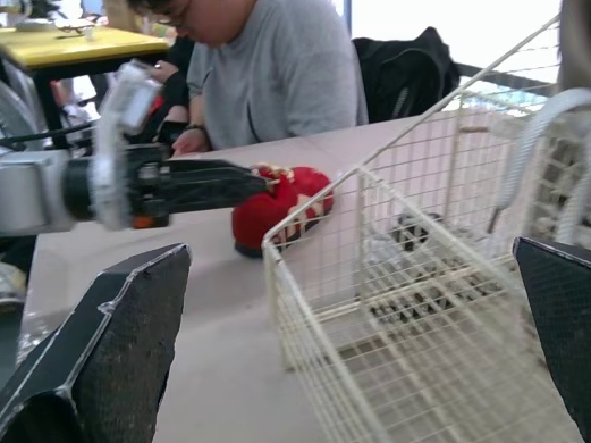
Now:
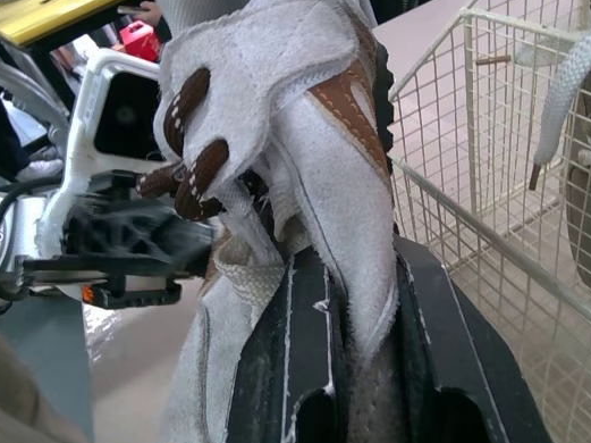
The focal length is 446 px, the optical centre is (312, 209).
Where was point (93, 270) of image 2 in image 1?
moved
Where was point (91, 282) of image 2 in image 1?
moved
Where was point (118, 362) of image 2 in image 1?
hidden
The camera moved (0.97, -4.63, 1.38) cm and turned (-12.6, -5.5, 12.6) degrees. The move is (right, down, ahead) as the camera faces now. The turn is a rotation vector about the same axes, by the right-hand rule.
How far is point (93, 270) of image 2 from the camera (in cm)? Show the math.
In image 1: it moved, so can't triangulate
Depth by eye ≈ 18.2 cm
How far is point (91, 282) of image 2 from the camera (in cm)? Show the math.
In image 1: it moved, so can't triangulate
Depth by eye ≈ 18.8 cm
